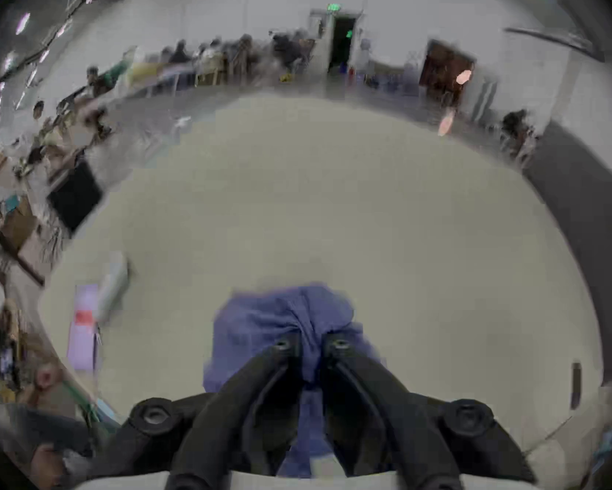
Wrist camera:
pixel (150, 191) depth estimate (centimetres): 49
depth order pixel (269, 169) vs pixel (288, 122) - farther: pixel (288, 122)
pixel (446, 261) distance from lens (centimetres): 40
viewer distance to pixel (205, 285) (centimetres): 34
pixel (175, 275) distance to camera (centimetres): 34
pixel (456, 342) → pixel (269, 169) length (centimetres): 61
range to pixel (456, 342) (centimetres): 29
